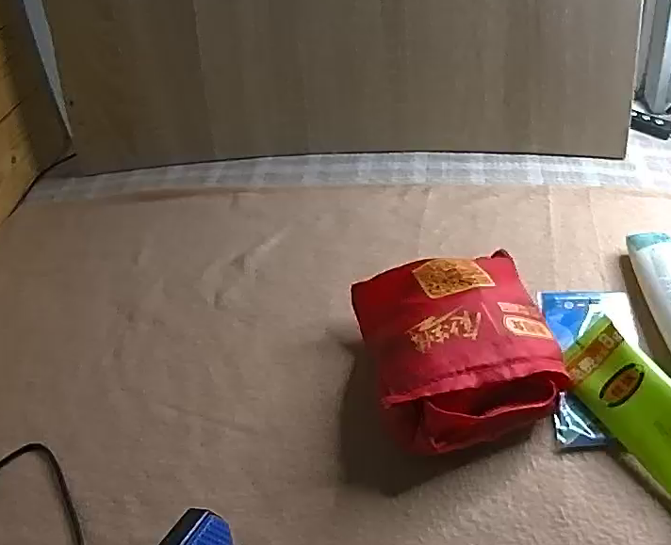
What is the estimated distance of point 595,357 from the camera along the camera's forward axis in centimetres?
29.3

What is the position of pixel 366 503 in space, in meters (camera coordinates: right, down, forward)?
(0.012, 0.116, 0.278)

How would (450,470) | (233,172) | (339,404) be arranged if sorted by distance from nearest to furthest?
(450,470) < (339,404) < (233,172)

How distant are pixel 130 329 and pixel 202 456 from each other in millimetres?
131

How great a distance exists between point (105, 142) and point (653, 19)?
0.565 m

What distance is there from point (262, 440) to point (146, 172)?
1.176 feet

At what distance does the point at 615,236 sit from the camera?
39.0 cm

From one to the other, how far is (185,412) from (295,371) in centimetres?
7.4

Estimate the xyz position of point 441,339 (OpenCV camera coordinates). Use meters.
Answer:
(0.054, 0.034, 0.290)

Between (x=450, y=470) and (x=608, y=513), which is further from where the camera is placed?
(x=450, y=470)

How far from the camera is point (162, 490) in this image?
30.5cm

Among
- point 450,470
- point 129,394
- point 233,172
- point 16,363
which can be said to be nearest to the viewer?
point 450,470

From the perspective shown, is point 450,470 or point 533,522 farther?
point 450,470

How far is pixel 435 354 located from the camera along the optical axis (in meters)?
0.285

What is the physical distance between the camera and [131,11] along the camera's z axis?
1.621ft

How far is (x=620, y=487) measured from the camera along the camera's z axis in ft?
0.834

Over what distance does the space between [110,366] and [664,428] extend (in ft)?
1.151

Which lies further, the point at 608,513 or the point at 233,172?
the point at 233,172

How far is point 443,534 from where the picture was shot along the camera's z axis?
0.846 ft

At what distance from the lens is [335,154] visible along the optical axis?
52.9 cm

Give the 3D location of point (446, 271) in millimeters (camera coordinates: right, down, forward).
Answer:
(62, -1, 325)

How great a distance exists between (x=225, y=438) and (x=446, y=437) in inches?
5.12

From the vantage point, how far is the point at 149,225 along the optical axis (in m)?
0.499
